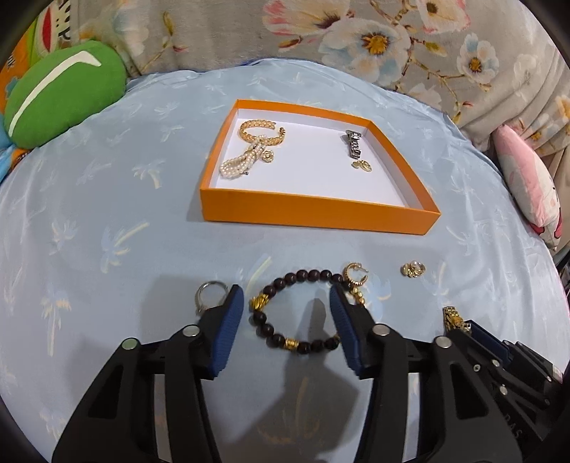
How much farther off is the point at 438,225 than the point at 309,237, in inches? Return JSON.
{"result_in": 1.6}

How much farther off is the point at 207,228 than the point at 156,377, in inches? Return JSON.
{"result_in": 2.8}

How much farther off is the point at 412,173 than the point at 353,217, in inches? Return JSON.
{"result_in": 1.8}

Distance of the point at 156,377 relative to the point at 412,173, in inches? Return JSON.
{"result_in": 11.3}

